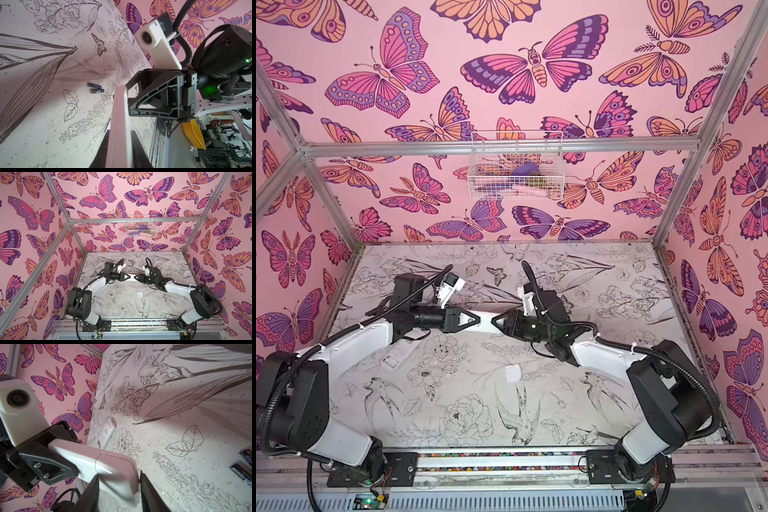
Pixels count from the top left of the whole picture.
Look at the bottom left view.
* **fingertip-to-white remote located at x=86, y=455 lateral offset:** 33 millimeters to the left
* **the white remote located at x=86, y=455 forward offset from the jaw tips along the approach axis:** 13 millimeters
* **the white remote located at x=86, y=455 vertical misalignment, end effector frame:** 17 millimeters up
